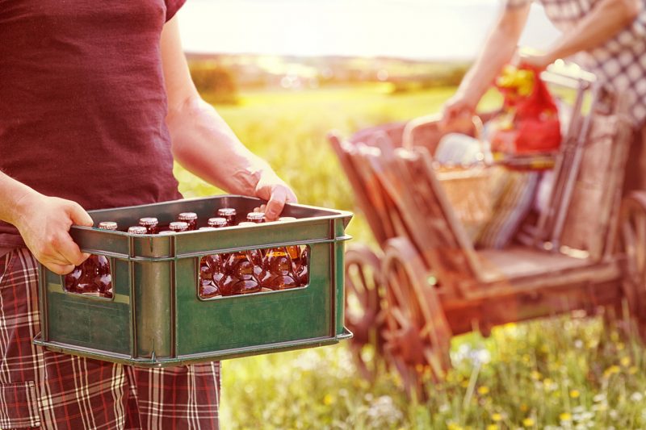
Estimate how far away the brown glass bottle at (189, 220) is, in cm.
302.2
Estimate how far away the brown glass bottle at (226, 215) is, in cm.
304.3
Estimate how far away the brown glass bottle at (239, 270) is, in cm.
287.3
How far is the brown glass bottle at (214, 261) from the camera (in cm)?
285.5
